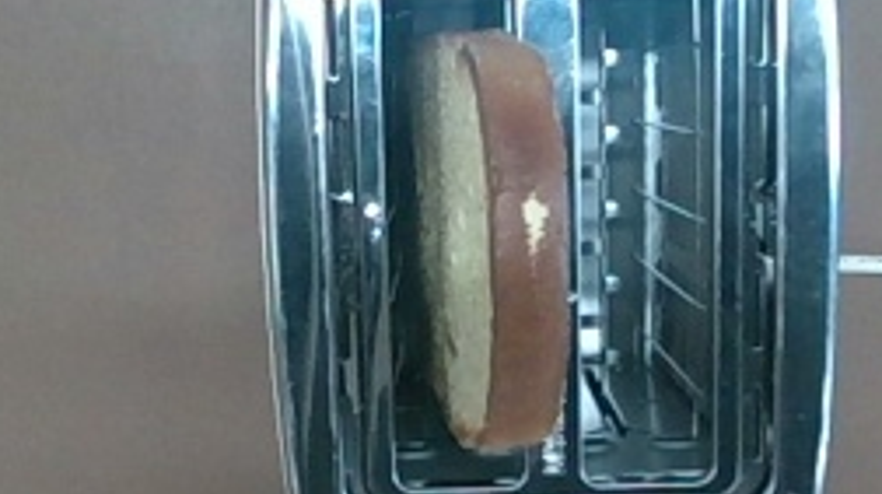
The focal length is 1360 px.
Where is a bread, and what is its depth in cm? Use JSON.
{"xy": [488, 127], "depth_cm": 31.3}
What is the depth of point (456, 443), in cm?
37.9
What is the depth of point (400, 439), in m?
0.383
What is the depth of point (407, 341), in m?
0.376
